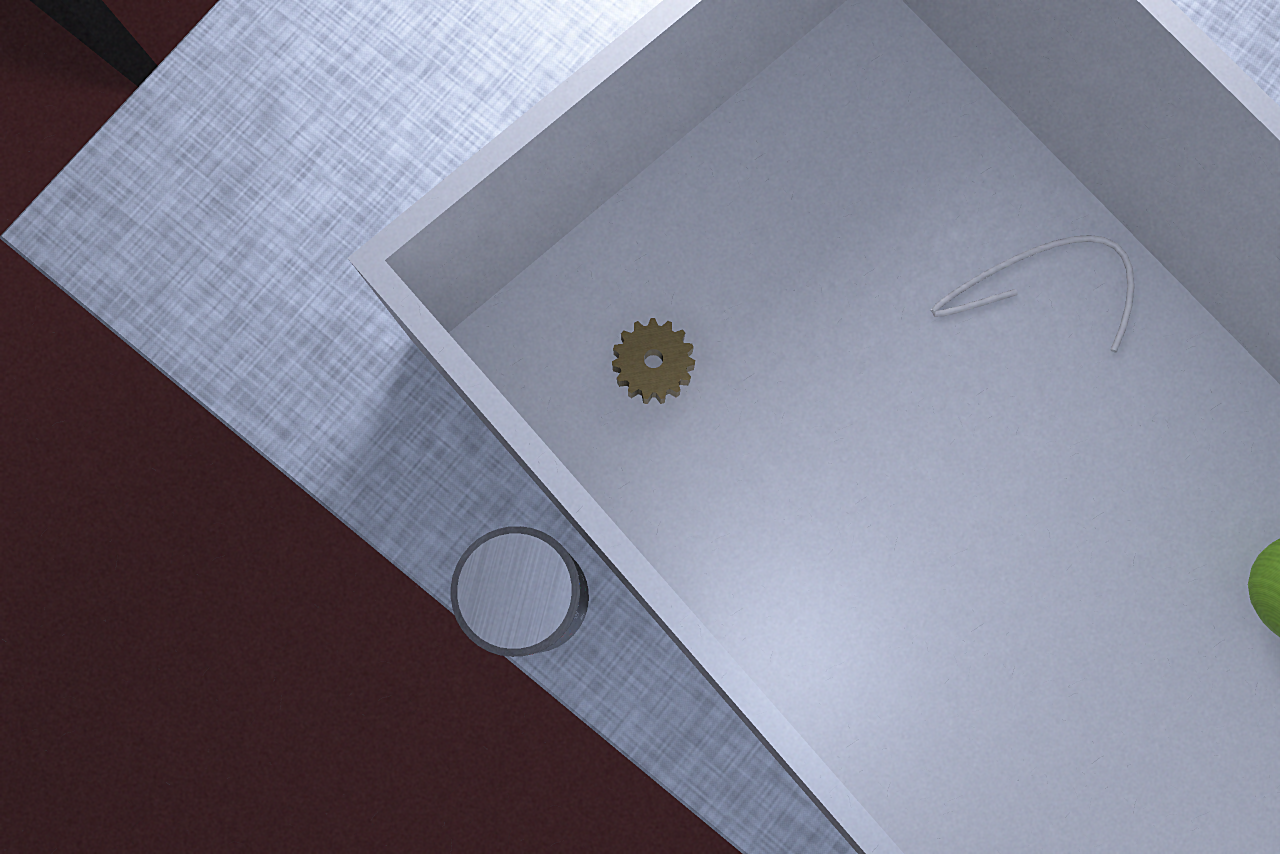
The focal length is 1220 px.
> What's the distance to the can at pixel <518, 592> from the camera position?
About 0.618 m.
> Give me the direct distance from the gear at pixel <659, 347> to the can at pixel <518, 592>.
Somewhere around 0.197 m.
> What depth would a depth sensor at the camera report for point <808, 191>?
That's 0.778 m.
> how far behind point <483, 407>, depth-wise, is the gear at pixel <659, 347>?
The gear at pixel <659, 347> is 0.159 m farther back.
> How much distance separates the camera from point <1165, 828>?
Point <1165, 828> sits about 0.714 m away.
